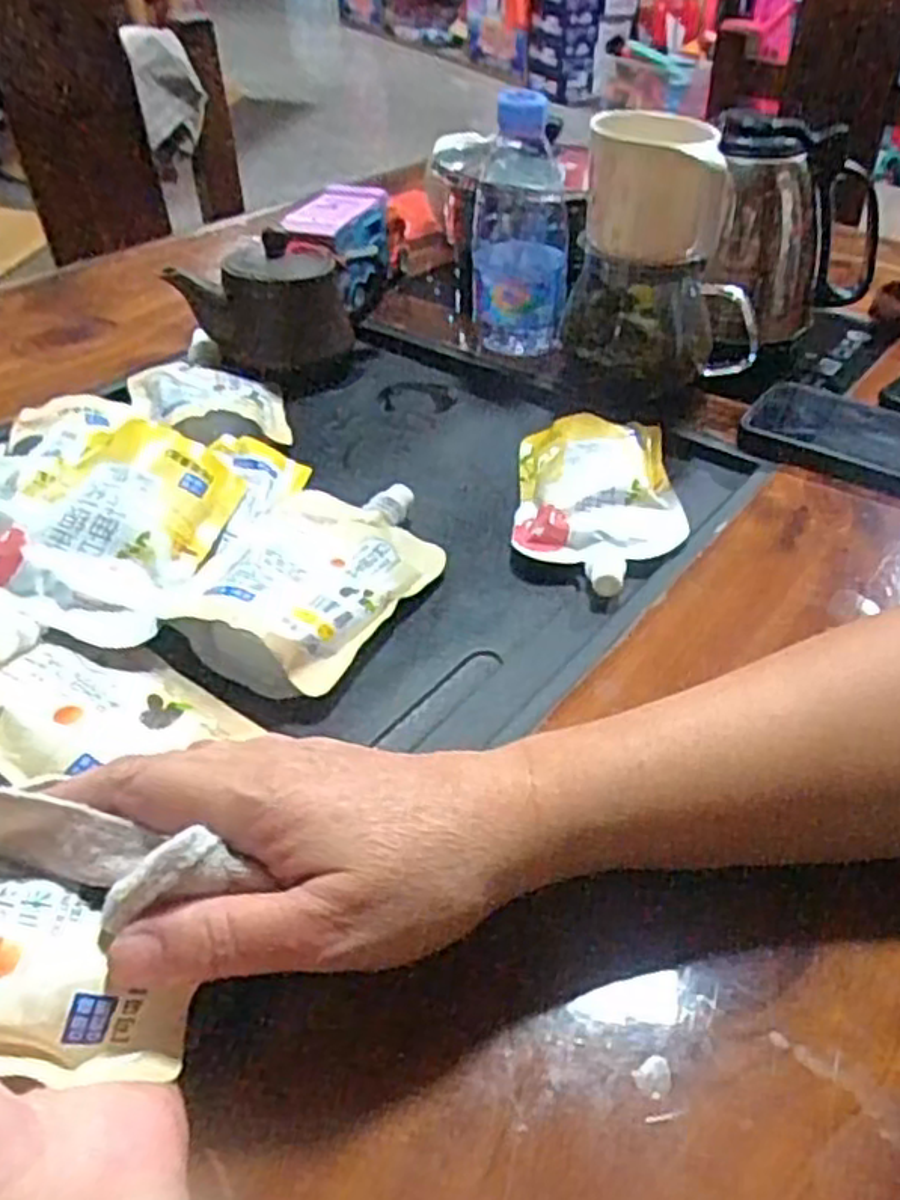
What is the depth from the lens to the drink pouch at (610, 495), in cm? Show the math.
Edge pixels: (596, 415), (596, 598)
Real size parallel to the image plane ≈ 10.3 cm
Size in the image = 598 - 415 = 183 px
Focal length ≈ 920 px
Depth = focal length × real size / size in the image = 920 × 10.3 / 183 = 51.8 cm
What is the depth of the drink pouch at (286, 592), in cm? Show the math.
Edge pixels: (212, 672), (409, 489)
Real size parallel to the image plane ≈ 13.3 cm
Size in the image = √((409 - 212)² + (672 - 489)²) = 269 px
Depth = focal length × real size / size in the image = 920 × 13.3 / 269 = 45.5 cm
